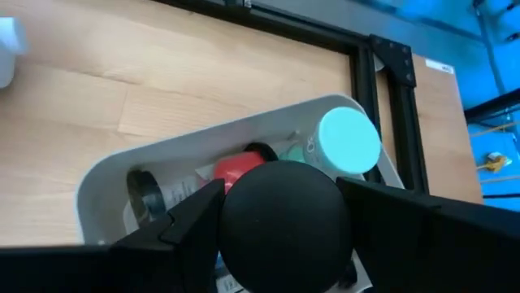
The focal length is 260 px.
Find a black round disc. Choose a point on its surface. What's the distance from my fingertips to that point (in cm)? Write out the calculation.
Where the fingertips would meet: at (285, 191), depth ~ 10.9 cm
Black round disc: at (286, 243), depth ~ 8.3 cm
Forward = object depth - fingertip depth = 8.3 - 10.9 = -2.6 cm
Right of the fingertips ~ -0.2 cm
Down from the fingertips ~ 1.2 cm
Total distance = sqrt(forward**2 + right**2 + down**2) = sqrt((-2.6)**2 + (-0.2)**2 + 1.2**2) = 2.9 cm
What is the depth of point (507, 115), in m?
1.67
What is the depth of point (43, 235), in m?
0.18
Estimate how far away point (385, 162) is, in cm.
19.2
